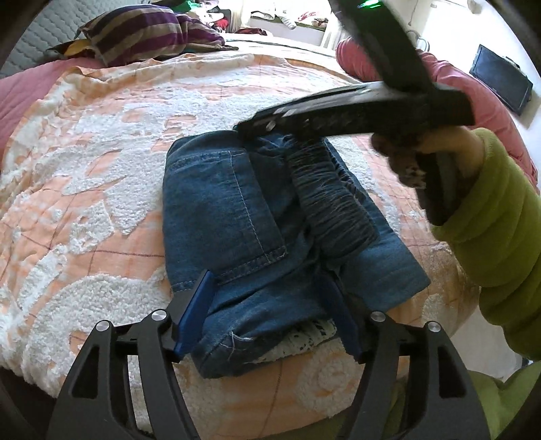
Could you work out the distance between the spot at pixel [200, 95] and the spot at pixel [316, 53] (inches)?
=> 39.8 in
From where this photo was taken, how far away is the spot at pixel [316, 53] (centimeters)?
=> 88.3 cm
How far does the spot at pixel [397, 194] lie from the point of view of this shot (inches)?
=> 9.4 in
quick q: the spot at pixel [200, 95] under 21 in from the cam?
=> yes
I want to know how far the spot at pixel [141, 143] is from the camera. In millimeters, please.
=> 223 mm
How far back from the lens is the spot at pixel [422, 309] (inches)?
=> 5.7 in
